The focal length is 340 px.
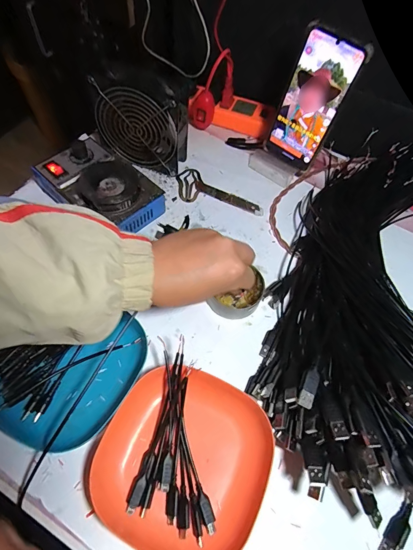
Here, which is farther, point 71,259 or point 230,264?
point 230,264

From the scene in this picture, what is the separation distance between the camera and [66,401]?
32.3 cm

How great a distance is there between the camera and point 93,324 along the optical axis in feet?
0.821

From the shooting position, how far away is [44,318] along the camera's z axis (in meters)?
0.225

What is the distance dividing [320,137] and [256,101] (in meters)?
0.159

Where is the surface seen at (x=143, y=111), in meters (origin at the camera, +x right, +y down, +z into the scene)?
(-0.077, -0.203, 0.417)

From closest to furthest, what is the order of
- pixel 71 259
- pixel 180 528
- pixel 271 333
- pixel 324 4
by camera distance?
pixel 71 259 < pixel 180 528 < pixel 271 333 < pixel 324 4

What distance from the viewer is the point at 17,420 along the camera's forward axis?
12.01 inches

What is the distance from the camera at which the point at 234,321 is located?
38.4 centimetres

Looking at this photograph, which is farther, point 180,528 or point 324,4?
point 324,4

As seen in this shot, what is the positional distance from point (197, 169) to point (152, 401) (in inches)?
13.24

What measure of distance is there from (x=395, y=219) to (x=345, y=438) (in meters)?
0.334

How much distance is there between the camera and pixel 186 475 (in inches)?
11.65

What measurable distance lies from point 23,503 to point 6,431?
61 mm

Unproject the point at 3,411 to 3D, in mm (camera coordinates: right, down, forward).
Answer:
(-183, 123, 304)

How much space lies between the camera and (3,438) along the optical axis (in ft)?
0.981

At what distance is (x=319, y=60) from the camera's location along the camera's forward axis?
15.54 inches

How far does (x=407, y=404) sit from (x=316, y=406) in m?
0.075

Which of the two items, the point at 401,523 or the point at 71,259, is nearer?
the point at 71,259

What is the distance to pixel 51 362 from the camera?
0.333m

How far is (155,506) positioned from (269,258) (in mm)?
289

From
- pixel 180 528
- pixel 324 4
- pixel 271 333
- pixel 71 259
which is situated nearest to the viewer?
pixel 71 259

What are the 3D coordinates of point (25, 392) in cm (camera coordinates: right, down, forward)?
(-16.9, 11.0, 31.5)
